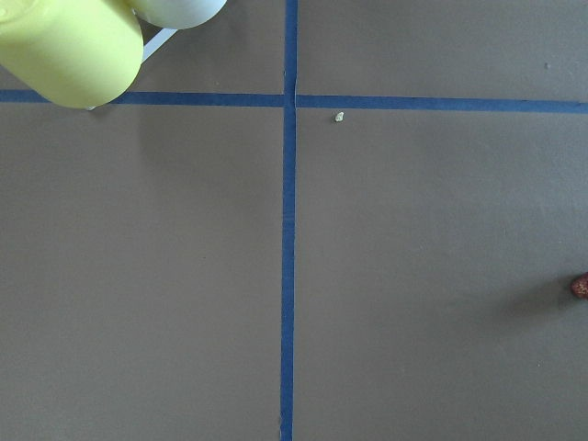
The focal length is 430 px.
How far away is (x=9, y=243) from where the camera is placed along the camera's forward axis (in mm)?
332

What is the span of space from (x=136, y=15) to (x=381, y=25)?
0.604ft

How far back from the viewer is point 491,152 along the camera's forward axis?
0.341 meters

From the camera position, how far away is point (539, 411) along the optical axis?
0.345 meters

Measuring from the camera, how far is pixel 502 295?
0.343 meters

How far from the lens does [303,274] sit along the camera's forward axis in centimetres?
33.8

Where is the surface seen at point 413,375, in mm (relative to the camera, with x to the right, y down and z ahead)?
(96, 122, 342)

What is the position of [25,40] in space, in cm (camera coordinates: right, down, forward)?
(-11.5, -7.8, 18.1)

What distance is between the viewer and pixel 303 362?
340 millimetres

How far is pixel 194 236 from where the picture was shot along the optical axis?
336mm

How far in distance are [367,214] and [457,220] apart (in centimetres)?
7.3

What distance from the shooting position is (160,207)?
1.097 ft

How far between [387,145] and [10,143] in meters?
0.294

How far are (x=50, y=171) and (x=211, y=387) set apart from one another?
0.692ft

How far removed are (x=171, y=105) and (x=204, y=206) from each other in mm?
83

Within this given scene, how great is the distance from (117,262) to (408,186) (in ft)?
0.777

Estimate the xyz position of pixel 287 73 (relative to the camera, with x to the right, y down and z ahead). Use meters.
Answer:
(-0.006, -0.117, 0.335)

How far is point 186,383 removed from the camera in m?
0.337
